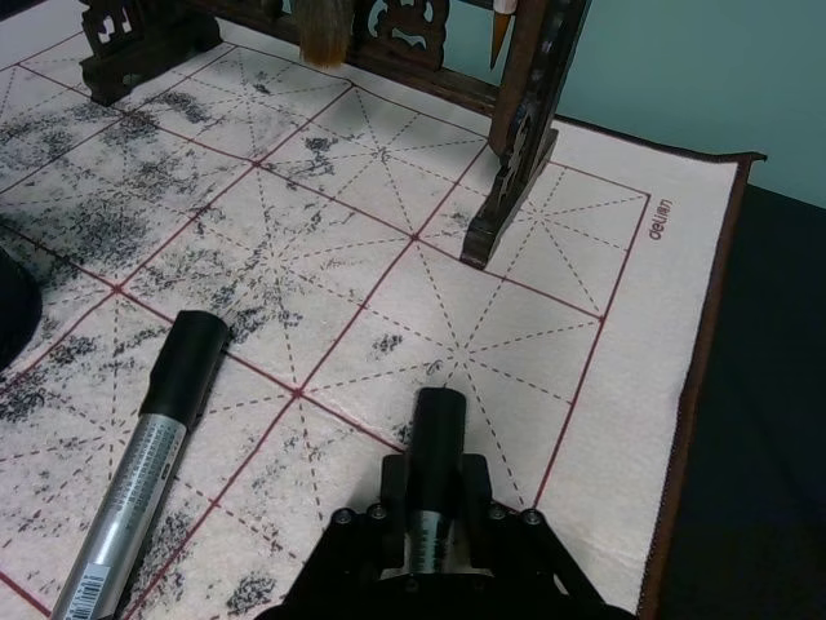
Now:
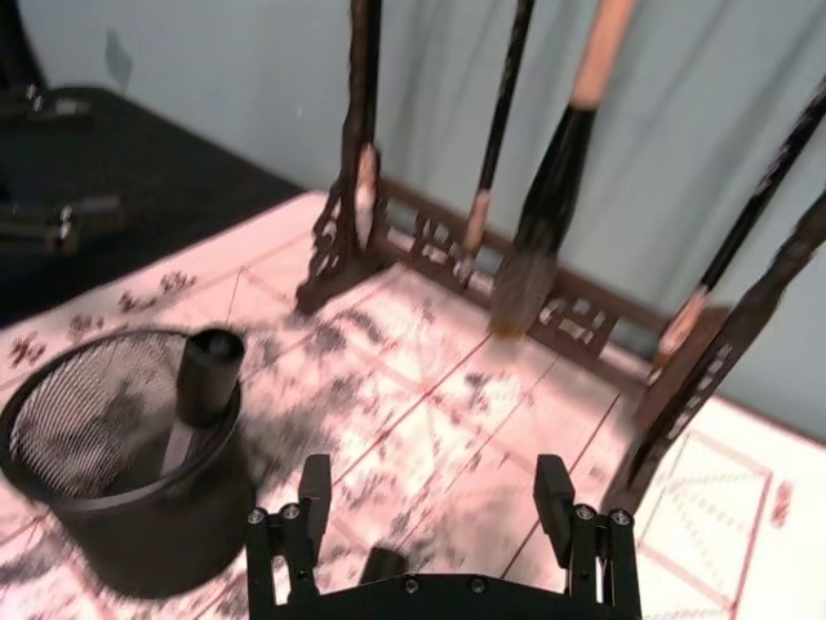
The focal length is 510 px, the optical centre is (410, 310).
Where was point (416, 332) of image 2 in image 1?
[247, 106]
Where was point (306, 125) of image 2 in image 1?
out of view
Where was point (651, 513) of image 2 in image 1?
[521, 244]
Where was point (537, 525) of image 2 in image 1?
[388, 272]
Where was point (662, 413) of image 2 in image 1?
[512, 111]
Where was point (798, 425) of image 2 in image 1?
[683, 148]
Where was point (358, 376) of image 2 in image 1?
[173, 158]
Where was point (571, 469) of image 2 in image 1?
[430, 216]
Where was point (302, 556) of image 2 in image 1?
on the gripper
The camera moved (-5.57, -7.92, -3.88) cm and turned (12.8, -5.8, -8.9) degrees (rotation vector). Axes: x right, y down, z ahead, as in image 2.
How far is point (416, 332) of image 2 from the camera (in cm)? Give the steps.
Same point in image 1: (247, 106)
Lens distortion: small
Without the rotation = (247, 106) rotated by (-12.8, 5.8, 8.9) degrees = (333, 215)
Disparity in y = 215 - 332 = -117 px
Pixels from centre = 215 - 310 = -95 px
Depth = (focal length · move down - pixels from centre · move ahead) / disparity = (510 · (-7.92) - (-95) · (-3.88)) / (-117) = (-4039.2 - 368.6) / (-117) = -4407.8 / (-117) = 37.7 cm
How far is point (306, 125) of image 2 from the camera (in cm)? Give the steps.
Same point in image 1: out of view, so can't triangulate
Depth ≈ 48.9 cm
